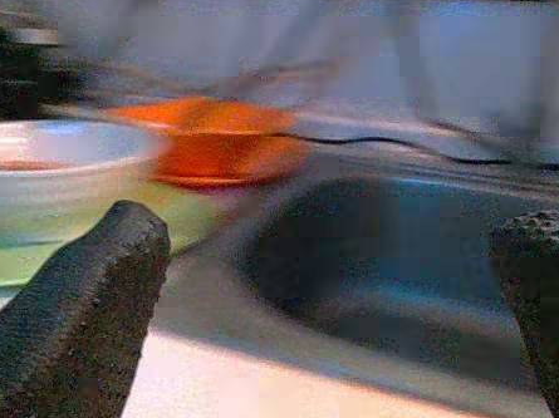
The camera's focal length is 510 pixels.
the sink seen at (400,274) observed depth: 60cm
farther one between pixel (156,416) and pixel (341,50): pixel (341,50)
pixel (70,397) distance from lens: 6cm
pixel (529,129) depth (from camera): 56cm
viewer distance to pixel (69,251): 8cm
depth at pixel (518,150): 56cm
pixel (344,139) z-depth: 67cm
